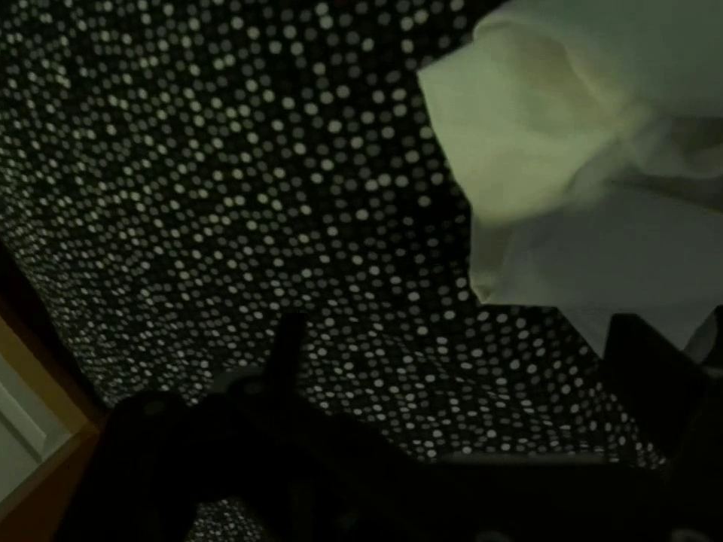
> Distance between point (170, 168) and point (684, 239) please
Measure in centimetres.
distance from point (170, 168) to point (684, 239) is roughly 22.4 cm
> Of point (67, 455) and point (54, 62), which has the smaller depth?
Between point (67, 455) and point (54, 62), the one closer to the camera is point (54, 62).
> What's the difference between how far point (7, 220) is and how far point (648, 242) is from the camera? Measure in centimetres.
The front-to-back separation from point (648, 242) back to point (7, 220) is 10.4 cm.
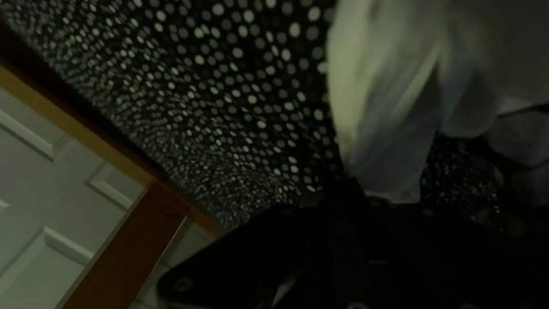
> Distance between point (13, 117) and point (113, 204) please
Measure in centimetres.
distance from point (13, 117) to point (113, 204) is roughly 43.0 cm
> Of point (168, 181) and point (13, 117), which has the smaller depth?
Between point (168, 181) and point (13, 117), the one closer to the camera is point (168, 181).
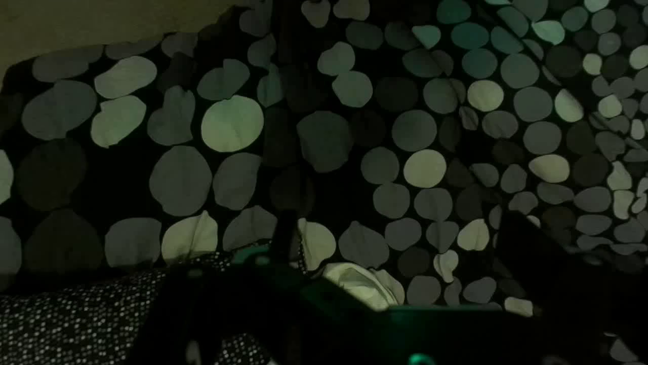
> Distance between point (2, 245) and point (81, 333) please
Measure in centimetres.
distance from point (2, 245) to point (81, 333) is roughly 22.5 cm
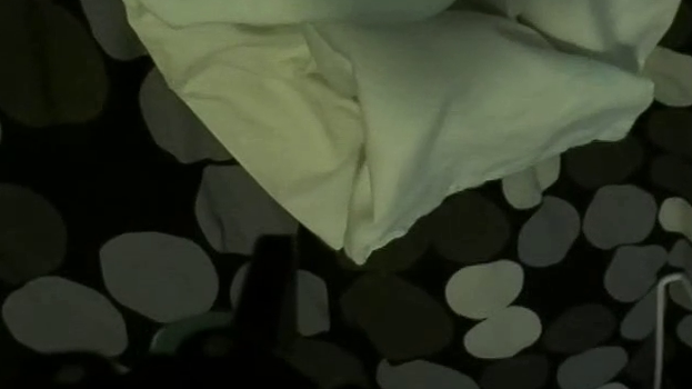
> Distance between point (631, 383) and point (542, 132) please
Measure in centimetres.
distance from point (631, 383) to point (542, 132) is roughly 27.6 cm
